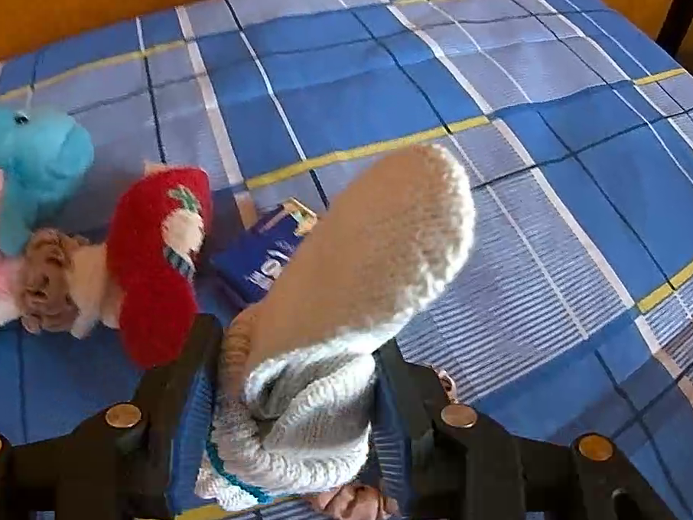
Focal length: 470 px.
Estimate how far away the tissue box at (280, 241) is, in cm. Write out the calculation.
True size ≈ 5.3 cm
Edges: (223, 288), (315, 213)
Apparent size = √((315 − 223)² + (288 − 213)²) = 119 px
Depth = focal length × true size / apparent size = 470 × 5.3 / 119 = 20.9 cm
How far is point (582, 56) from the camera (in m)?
0.332
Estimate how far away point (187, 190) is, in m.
0.202
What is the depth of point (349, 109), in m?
0.290
